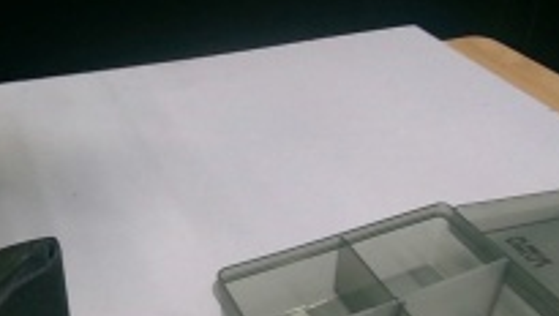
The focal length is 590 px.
### Give me the depth of pixel x=134, y=167. (in centimeters)
About 40.3cm

### Looking at this photo, would you say pixel x=473, y=44 is nearer to the camera than pixel x=508, y=99?
No

### What's the range from the camera to pixel x=235, y=64? (in centimeters)
About 54.6cm

